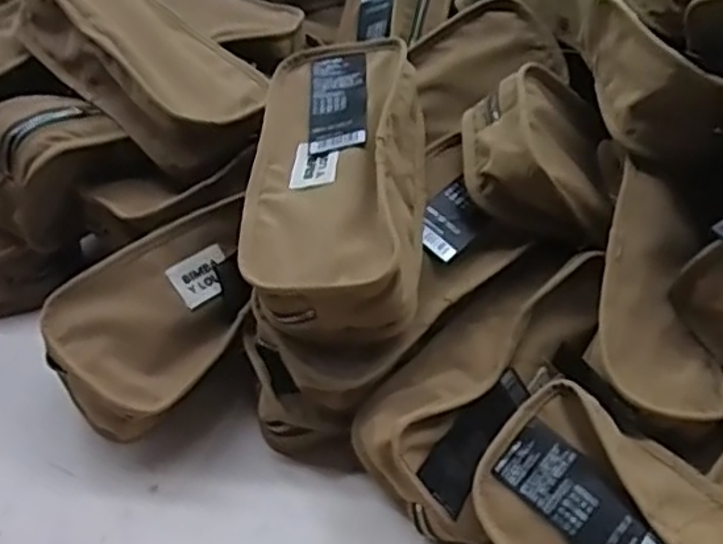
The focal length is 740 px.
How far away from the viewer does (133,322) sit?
1.392ft

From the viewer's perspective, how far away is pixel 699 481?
0.378m

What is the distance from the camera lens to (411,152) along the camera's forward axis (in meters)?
0.446

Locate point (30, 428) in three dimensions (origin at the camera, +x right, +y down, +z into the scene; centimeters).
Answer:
(-20.1, 9.5, 45.3)

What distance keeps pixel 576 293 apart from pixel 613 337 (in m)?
0.044

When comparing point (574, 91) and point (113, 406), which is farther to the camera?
point (574, 91)

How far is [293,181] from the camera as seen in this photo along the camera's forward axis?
1.361 feet

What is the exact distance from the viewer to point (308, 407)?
43.3 cm

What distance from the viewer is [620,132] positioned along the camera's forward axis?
423 mm

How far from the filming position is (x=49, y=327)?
1.316 feet

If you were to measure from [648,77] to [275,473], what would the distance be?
12.19 inches

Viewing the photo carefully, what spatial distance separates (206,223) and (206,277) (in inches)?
1.32

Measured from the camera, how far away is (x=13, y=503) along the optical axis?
0.425 metres

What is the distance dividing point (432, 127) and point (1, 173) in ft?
0.897

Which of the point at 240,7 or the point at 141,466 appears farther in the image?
the point at 240,7

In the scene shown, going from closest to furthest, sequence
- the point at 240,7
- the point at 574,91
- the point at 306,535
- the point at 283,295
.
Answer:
the point at 283,295 → the point at 306,535 → the point at 574,91 → the point at 240,7

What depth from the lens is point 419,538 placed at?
0.408m

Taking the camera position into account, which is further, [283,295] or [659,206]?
[659,206]

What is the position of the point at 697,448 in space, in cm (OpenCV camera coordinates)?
(18.2, 9.6, 40.1)

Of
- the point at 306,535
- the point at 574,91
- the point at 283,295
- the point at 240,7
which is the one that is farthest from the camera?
the point at 240,7

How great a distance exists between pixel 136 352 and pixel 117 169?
147 millimetres

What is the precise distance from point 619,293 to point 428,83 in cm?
18.9

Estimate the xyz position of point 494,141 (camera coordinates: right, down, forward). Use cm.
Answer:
(7.6, -7.4, 42.3)
